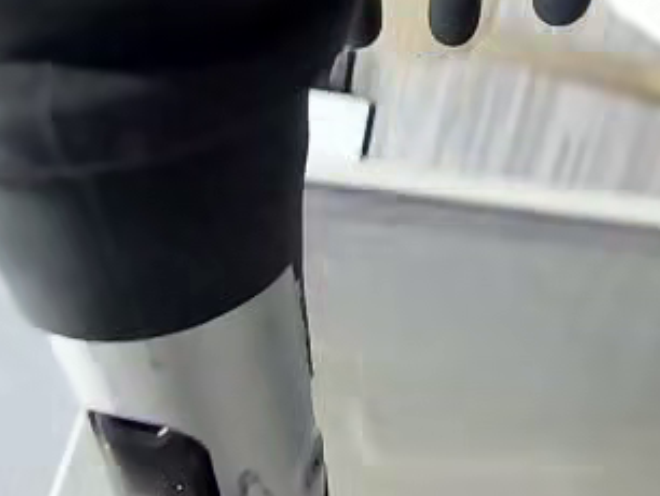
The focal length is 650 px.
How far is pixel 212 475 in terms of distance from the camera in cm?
7.3

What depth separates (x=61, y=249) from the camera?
58 mm

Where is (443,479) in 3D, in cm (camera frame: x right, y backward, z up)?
(6.1, -36.1, -12.3)

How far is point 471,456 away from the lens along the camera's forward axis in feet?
1.25

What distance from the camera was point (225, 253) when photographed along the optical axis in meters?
0.06

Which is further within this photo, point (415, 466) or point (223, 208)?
point (415, 466)

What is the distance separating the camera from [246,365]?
6.8 centimetres

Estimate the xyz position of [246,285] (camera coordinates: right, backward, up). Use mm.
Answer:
(-8, -64, -3)

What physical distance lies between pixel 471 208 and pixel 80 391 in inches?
30.55

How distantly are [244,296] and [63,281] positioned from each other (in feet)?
0.05

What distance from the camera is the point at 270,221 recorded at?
0.207 ft

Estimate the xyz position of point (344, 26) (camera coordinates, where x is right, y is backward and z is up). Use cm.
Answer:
(0.1, -6.1, 2.1)

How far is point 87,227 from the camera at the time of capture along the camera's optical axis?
0.06 metres

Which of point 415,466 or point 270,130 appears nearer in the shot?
point 270,130

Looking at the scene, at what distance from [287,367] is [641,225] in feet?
2.87

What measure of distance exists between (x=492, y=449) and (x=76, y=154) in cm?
37.8

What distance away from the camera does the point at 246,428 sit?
72mm

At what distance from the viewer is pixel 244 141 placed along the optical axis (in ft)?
0.19
